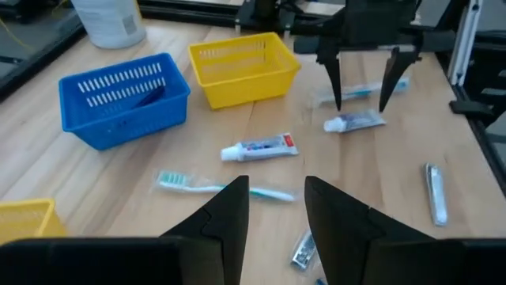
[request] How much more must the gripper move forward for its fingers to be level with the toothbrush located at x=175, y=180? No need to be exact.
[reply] I'd say 17 centimetres.
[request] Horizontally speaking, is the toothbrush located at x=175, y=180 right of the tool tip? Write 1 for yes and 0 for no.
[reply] 0
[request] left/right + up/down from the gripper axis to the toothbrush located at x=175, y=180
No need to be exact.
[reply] Aligning the claw with the toothbrush located at x=175, y=180 in the gripper frame takes 10 centimetres left and 9 centimetres down.
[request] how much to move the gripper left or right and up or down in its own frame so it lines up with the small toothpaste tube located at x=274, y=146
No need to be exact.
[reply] Go 1 centimetre to the right and 6 centimetres down.
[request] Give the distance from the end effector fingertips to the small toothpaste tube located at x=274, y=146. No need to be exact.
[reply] Close to 23 centimetres.
